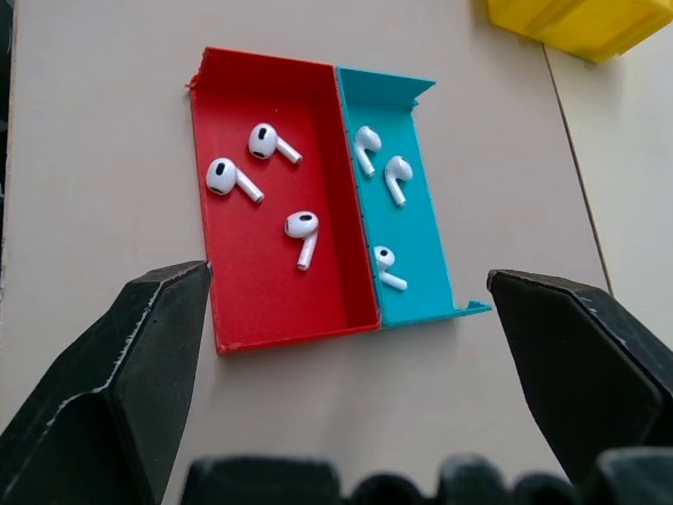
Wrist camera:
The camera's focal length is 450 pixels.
Q: Is the spot at pixel column 553, row 330 or the spot at pixel column 289, row 103 the nearer one?
A: spot at pixel column 553, row 330
Q: Please tell me the depth of the two-colour tray @ column 295, row 326 as seen from the camera. Measure in centimetres. Leave out the unit.
A: 22.2
Q: Using depth, how far is the spot at pixel column 93, row 352 from the two-colour tray @ column 295, row 326 in centimetres? Leave out the unit.
A: 16.3
Q: I need to know if the spot at pixel column 66, row 128 is closer than 50 centimeters to the camera.
A: Yes.
Q: Q: distance between the spot at pixel column 66, row 128 and the spot at pixel column 553, row 330 in centimetres? Leave out the unit.
A: 22.1
